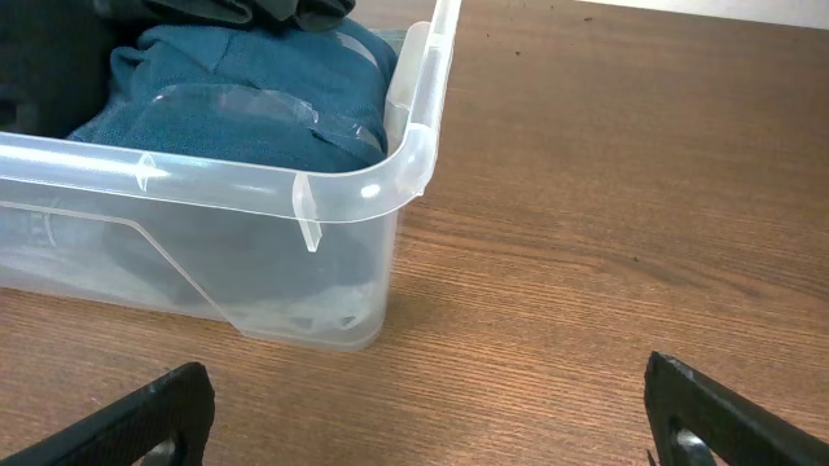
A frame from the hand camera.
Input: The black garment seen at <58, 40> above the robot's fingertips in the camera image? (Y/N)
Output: Y
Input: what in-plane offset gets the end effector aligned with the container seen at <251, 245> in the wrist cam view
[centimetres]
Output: 5.9 left and 0.2 up
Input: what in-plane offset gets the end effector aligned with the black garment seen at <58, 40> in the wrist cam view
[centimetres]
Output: 15.6 left and 7.1 up
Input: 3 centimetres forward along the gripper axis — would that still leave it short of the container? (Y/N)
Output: Y
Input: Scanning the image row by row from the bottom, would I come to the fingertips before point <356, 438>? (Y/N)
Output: N
